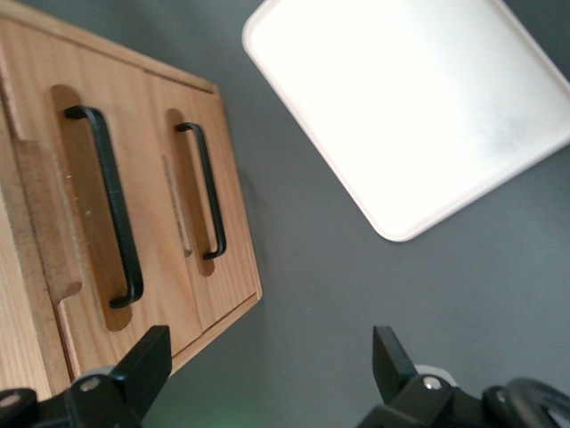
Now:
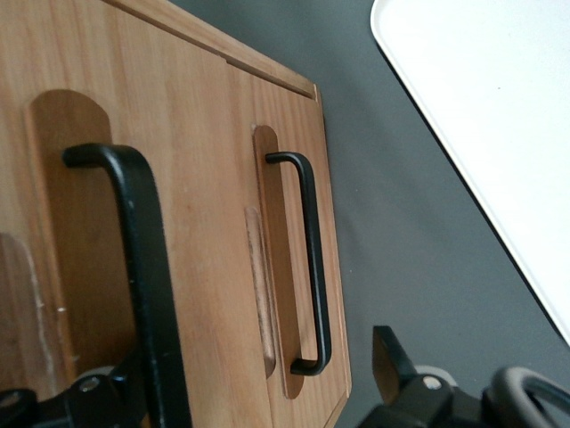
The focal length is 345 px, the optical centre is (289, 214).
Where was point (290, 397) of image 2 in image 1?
[204, 274]
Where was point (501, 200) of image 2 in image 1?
[333, 148]
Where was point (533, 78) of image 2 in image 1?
[340, 73]
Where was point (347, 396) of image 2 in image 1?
[258, 298]
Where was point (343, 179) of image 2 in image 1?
[240, 147]
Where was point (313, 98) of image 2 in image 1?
[213, 93]
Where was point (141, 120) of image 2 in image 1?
[97, 101]
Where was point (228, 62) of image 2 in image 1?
[146, 71]
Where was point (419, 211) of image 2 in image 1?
[289, 163]
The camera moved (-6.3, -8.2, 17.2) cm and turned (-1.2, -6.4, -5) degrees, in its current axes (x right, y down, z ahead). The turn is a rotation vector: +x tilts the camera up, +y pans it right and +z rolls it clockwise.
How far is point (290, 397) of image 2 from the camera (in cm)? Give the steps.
Match in image 1: (204, 274)
Lens distortion: small
With the camera's turn undone = (204, 274) rotated by (1.2, 6.4, 5) degrees = (240, 260)
Parallax in y = 260 − 397 = -137 px
Pixels from centre = 260 − 214 = 46 px
Depth = (focal length × move down − pixels from centre × move ahead) / parallax = (345 × (-8.2) − 46 × 17.2) / (-137) = (-2829 − 791.2) / (-137) = -3620.2 / (-137) = 26.4 cm
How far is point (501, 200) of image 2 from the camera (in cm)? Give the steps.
Match in image 1: (333, 148)
Lens distortion: small
With the camera's turn undone = (333, 148) rotated by (1.2, 6.4, 5) degrees = (379, 145)
Parallax in x = 379 − 501 = -122 px
Pixels from centre = 379 − 289 = 90 px
Depth = (focal length × move right − pixels from centre × move ahead) / parallax = (345 × (-6.3) − 90 × 17.2) / (-122) = (-2173.5 − 1548) / (-122) = -3721.5 / (-122) = 30.5 cm
